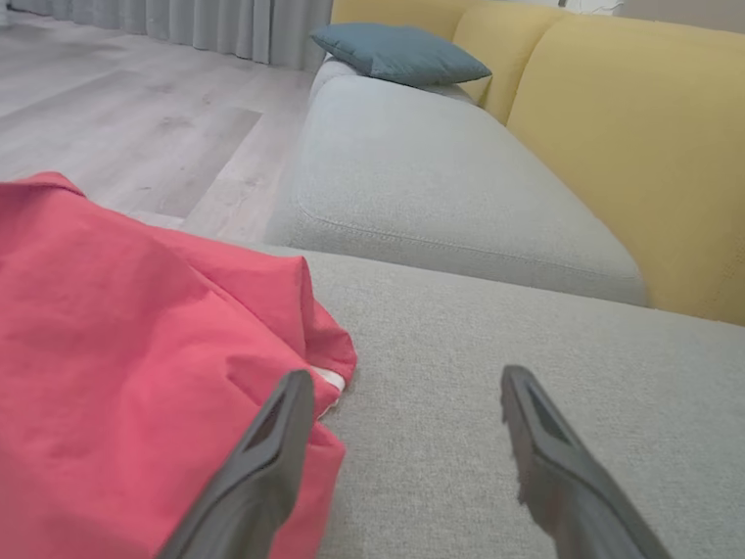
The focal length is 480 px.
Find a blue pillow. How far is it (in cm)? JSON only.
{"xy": [397, 54], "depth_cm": 150.5}
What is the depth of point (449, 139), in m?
0.96
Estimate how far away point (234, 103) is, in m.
2.21
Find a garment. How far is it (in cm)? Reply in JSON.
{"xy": [93, 333], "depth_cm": 19.4}
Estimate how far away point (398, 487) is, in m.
0.25
